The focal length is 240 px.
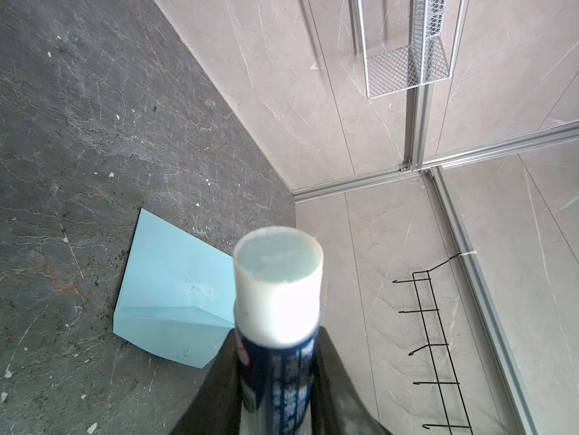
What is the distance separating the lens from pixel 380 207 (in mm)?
834

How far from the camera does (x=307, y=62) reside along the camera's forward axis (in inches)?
19.57

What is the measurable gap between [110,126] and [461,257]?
81.4 cm

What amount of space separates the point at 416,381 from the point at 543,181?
608mm

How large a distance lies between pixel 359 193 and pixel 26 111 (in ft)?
2.743

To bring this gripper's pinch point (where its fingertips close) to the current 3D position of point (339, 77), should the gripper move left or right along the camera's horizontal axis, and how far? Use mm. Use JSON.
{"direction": "right", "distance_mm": 116}

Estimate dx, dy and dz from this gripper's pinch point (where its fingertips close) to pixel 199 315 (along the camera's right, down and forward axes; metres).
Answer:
(-0.123, 0.083, 0.249)

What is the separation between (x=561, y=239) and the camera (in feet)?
2.091

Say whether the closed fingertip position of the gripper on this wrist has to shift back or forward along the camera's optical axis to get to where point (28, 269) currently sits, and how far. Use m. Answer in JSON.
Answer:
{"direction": "forward", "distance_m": 0.085}

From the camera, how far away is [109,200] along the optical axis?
0.249 meters

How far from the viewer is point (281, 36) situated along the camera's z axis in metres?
0.448

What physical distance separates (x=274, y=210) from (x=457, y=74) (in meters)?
0.522

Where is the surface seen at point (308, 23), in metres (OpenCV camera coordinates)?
(0.034, -0.334, 0.433)

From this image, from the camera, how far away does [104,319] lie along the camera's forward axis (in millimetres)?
229

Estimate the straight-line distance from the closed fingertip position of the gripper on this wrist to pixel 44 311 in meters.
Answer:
0.213

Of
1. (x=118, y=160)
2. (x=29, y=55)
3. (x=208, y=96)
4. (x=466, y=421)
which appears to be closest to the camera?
(x=29, y=55)

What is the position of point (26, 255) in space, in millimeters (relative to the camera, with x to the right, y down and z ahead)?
(-206, 28, 181)

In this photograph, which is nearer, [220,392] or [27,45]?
[220,392]

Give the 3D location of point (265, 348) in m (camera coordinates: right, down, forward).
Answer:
(-0.006, 0.031, 0.064)

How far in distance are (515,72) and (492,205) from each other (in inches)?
12.85

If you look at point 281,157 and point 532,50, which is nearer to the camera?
point 532,50

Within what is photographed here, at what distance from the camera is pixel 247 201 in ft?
1.784

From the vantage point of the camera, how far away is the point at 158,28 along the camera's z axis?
0.357 meters

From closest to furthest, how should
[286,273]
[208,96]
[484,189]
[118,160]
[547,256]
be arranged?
1. [286,273]
2. [118,160]
3. [208,96]
4. [547,256]
5. [484,189]

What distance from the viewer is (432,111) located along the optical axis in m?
0.633

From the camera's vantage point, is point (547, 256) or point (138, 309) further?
point (547, 256)

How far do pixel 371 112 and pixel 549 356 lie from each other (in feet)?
2.124
